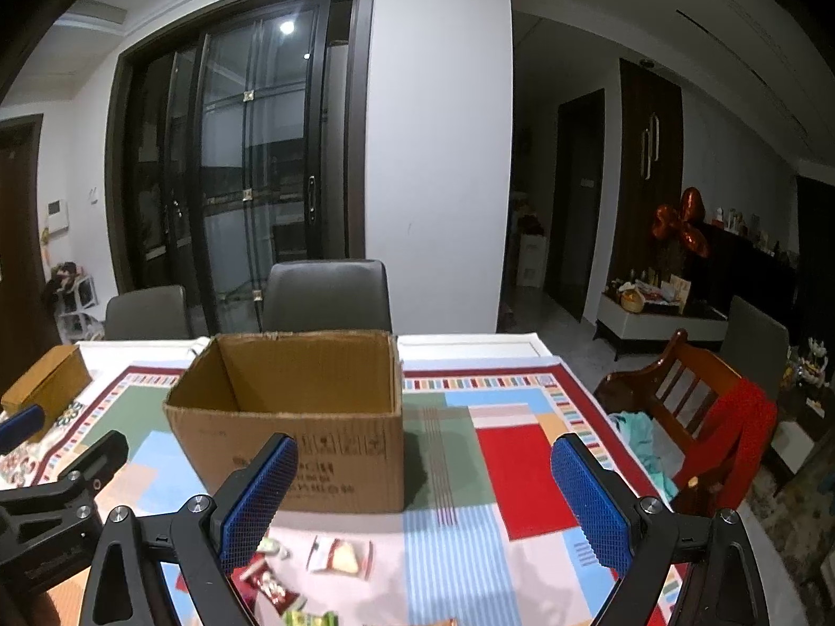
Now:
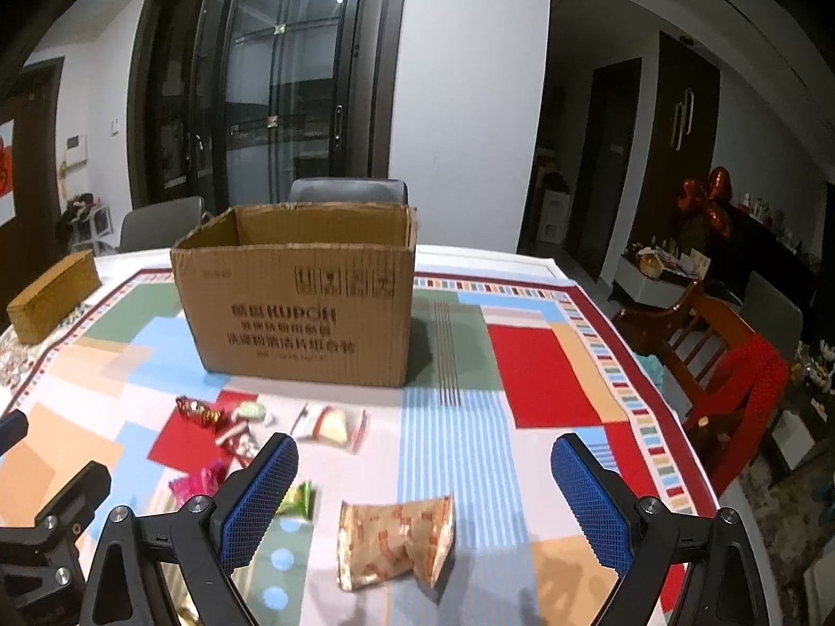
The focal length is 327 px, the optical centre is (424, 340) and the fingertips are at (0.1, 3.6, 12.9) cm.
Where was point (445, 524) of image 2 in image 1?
out of view
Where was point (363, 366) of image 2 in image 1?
[364, 499]
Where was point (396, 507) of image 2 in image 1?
out of view
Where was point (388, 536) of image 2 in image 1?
out of view
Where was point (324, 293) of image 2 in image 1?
[320, 453]
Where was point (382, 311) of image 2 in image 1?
[376, 464]
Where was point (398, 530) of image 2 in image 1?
out of view
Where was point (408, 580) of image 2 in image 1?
out of view
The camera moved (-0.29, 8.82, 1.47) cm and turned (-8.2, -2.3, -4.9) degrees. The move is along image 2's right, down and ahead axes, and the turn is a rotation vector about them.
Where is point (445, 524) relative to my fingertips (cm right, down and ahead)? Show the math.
Same point in image 1: out of view, so can't triangulate
Estimated depth ≈ 17.8 cm
Right of the camera ≈ 1.3 cm
Down from the camera ≈ 11.4 cm
From the fingertips = (right, down, depth) − fingertips = (1.3, 11.4, 17.8) − (0.1, 3.6, 12.9) = (1.2, 7.8, 4.9) cm
If I closed now, would that point be between the fingertips? no
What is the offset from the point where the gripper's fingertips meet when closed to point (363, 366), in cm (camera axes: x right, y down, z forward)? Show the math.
Same point in image 1: (364, 499)
Lens distortion: too large to triangulate
Estimated depth ≈ 30.3 cm
Right of the camera = (x − centre x) × depth / focal length = (363 − 424) × 30.3 / 327 = -5.7 cm
Down from the camera = (y − centre y) × depth / focal length = (366 − 340) × 30.3 / 327 = 2.4 cm
From the fingertips = (right, down, depth) − fingertips = (-5.7, 2.4, 30.3) − (0.1, 3.6, 12.9) = (-5.8, -1.2, 17.4) cm
If I closed now, would that point be between the fingertips? no
